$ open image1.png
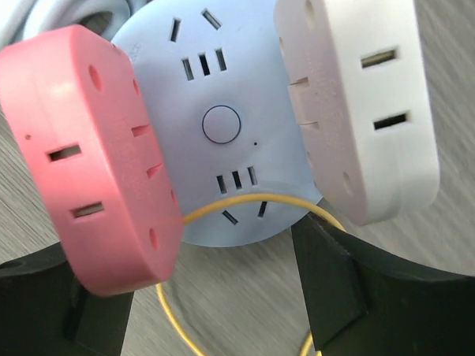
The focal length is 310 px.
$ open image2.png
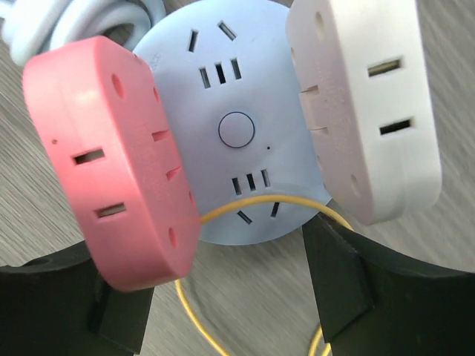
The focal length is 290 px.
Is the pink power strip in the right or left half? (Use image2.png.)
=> left
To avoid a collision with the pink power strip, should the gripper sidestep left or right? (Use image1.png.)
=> right
